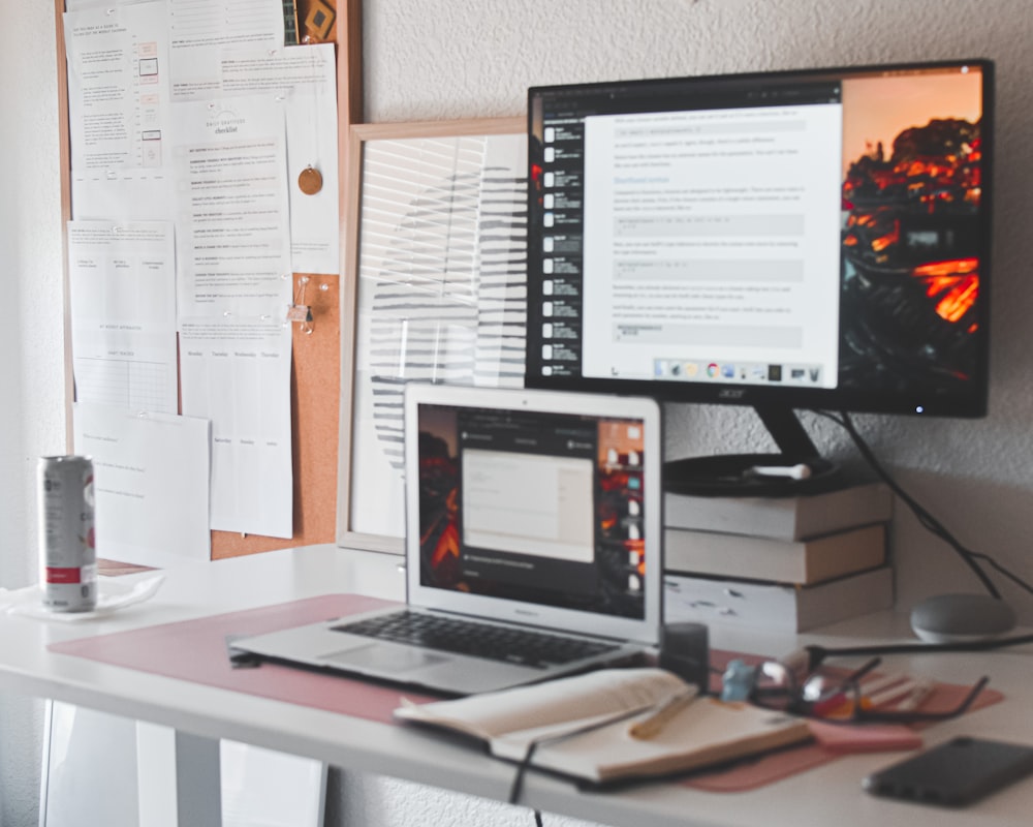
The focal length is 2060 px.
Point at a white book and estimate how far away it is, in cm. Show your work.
Position in the image: (612, 724)
Endpoints: (395, 714), (807, 733)
Size in the image = √((807 − 395)² + (733 − 714)²) = 412 px
Actual size ≈ 29.0 cm
Distance = focal length × actual size ÷ size in the image = 2060 × 29.0 ÷ 412 = 145.0 cm
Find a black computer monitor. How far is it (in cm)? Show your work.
Position in the image: (765, 242)
Endpoints: (530, 238), (989, 242)
Size in the image = √((989 − 530)² + (242 − 238)²) = 459 px
Actual size ≈ 41.0 cm
Distance = focal length × actual size ÷ size in the image = 2060 × 41.0 ÷ 459 = 184.0 cm
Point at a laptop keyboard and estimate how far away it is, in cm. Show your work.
Position in the image: (475, 639)
Endpoints: (333, 626), (614, 649)
Size in the image = √((614 − 333)² + (649 − 626)²) = 282 px
Actual size ≈ 23.1 cm
Distance = focal length × actual size ÷ size in the image = 2060 × 23.1 ÷ 282 = 168.7 cm
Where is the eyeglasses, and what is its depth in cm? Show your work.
Position in the image: (841, 697)
Endpoints: (752, 688), (967, 709)
Size in the image = √((967 − 752)² + (709 − 688)²) = 216 px
Actual size ≈ 15.9 cm
Distance = focal length × actual size ÷ size in the image = 2060 × 15.9 ÷ 216 = 151.6 cm
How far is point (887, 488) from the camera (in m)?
1.919
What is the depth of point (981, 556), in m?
1.901
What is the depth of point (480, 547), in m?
1.769
